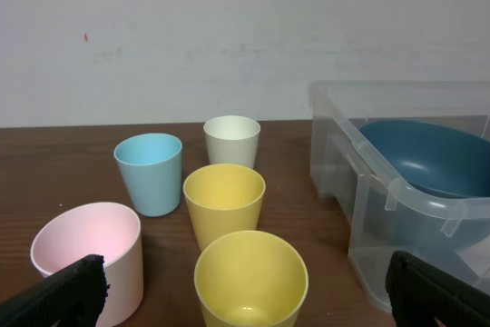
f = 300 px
The light blue cup seen at (x=149, y=153) width, in cm? Number only.
Answer: 7
Can you tell me which is farther away, the pink cup seen at (x=96, y=228) or the light blue cup seen at (x=149, y=153)?
Answer: light blue cup
